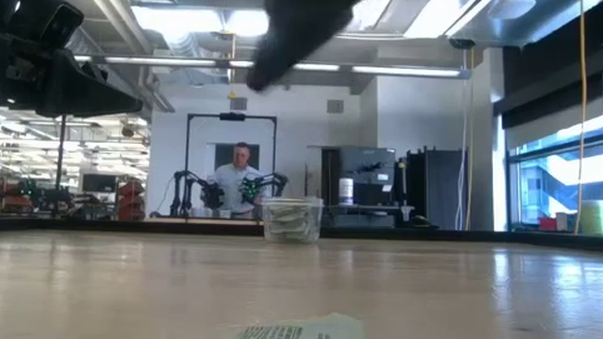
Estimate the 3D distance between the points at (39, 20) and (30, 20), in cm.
0.8
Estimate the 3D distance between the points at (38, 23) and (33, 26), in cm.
0.6
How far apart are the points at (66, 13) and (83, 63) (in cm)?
6.9
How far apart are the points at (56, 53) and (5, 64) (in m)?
0.056
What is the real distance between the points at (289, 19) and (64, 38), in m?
0.317
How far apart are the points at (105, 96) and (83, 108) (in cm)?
2.3
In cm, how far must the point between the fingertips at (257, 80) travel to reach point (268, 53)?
2.0
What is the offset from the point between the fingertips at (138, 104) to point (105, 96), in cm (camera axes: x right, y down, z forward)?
-2.5, -0.4, -1.8
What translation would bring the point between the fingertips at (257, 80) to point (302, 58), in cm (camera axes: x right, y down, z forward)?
2.5, -1.6, 1.4
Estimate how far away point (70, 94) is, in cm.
38.3
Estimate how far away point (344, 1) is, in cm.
19.3
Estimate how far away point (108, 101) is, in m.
0.387
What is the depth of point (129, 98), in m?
0.391
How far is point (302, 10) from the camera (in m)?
0.196
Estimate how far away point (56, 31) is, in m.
0.400
